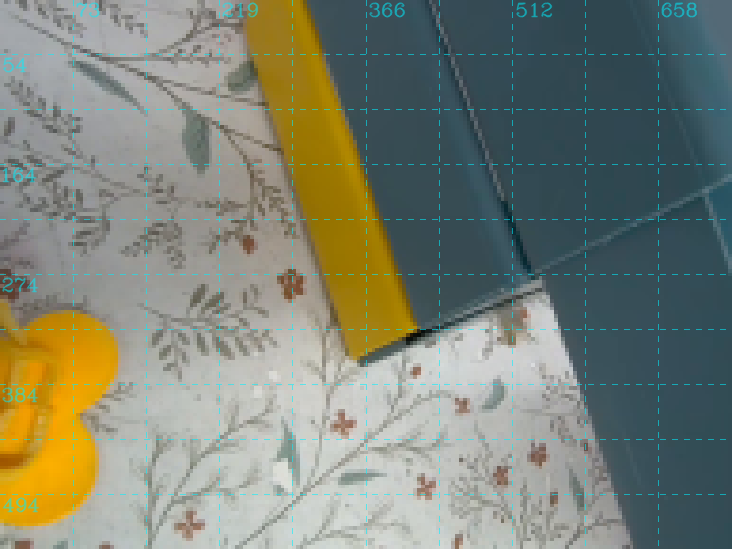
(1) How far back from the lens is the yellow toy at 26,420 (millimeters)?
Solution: Approximately 223 mm
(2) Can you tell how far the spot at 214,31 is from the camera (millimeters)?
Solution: Approximately 331 mm
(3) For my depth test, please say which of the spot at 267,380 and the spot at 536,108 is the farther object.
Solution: The spot at 267,380
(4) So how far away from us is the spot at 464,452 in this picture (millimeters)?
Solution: Approximately 308 mm
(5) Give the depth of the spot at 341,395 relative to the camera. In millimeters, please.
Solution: Approximately 289 mm
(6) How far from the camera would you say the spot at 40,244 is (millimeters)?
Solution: Approximately 255 mm
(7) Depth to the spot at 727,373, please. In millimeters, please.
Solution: Approximately 119 mm
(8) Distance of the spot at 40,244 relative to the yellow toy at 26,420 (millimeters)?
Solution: Approximately 75 mm
